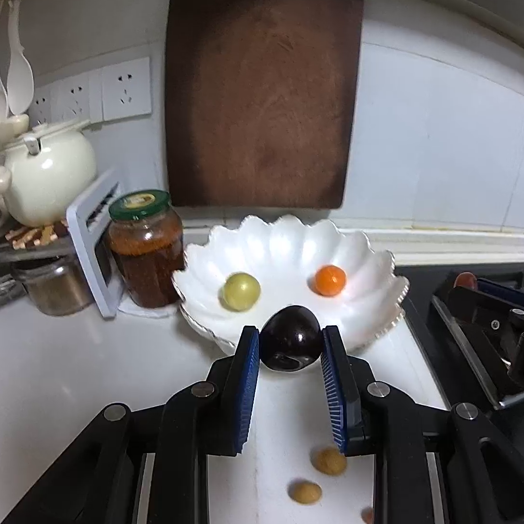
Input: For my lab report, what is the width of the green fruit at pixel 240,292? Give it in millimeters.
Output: Probably around 45 mm.
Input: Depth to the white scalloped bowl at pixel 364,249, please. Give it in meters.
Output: Roughly 0.426 m.
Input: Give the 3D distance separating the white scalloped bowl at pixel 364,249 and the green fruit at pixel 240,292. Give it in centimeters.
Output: About 19.4 cm apart.
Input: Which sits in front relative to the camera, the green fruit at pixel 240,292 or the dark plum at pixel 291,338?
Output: The dark plum, it seems.
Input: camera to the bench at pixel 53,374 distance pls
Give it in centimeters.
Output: Maybe 25.6 cm.
